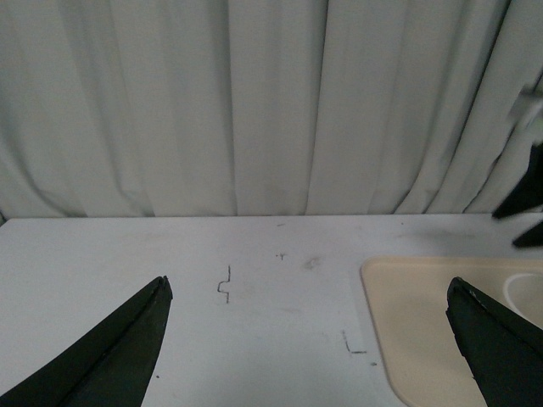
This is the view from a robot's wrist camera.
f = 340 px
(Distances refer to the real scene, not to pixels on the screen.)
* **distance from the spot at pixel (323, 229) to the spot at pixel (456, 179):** 233mm.
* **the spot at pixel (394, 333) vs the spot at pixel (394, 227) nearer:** The spot at pixel (394, 333).
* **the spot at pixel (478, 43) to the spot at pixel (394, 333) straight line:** 377mm.
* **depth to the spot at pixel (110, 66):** 442mm.
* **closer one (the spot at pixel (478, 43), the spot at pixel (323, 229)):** The spot at pixel (478, 43).
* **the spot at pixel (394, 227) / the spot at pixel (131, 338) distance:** 569mm.
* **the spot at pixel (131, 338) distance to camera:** 77mm.
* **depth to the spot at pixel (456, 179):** 556mm.
